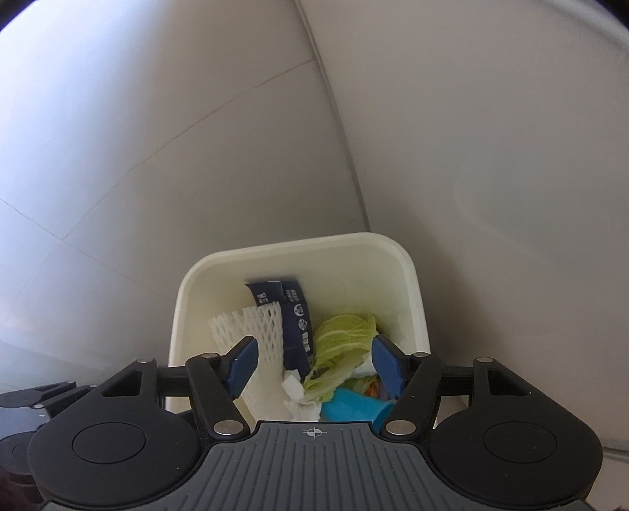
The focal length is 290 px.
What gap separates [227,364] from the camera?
0.302 ft

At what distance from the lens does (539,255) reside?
13.0cm

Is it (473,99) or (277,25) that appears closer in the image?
(473,99)

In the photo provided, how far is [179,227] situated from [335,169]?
19.3cm

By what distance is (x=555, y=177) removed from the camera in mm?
92

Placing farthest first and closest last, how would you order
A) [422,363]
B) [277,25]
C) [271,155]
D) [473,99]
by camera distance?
[271,155] > [277,25] > [473,99] > [422,363]

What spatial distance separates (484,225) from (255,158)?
22.3 centimetres

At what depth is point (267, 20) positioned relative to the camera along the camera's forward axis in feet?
0.56

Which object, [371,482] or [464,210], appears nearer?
[371,482]

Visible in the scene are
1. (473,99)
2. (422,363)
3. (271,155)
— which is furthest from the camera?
(271,155)

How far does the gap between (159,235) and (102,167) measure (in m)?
0.11

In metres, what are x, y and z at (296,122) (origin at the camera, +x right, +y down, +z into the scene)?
(-0.021, -0.148, 0.267)

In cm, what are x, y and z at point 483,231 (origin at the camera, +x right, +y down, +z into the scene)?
(11.3, -2.7, 17.6)

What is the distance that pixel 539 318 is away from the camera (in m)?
0.15

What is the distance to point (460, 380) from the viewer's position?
0.251ft

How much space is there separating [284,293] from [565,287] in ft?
0.76

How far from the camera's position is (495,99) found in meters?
0.10

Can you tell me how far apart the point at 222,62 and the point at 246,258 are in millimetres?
174

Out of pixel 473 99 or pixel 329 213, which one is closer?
pixel 473 99

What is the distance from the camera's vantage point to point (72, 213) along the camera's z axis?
0.22 meters

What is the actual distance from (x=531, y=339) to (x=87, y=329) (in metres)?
0.54

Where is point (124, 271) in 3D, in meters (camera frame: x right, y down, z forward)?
(-0.239, -0.001, 0.311)

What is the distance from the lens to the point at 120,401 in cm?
5.7
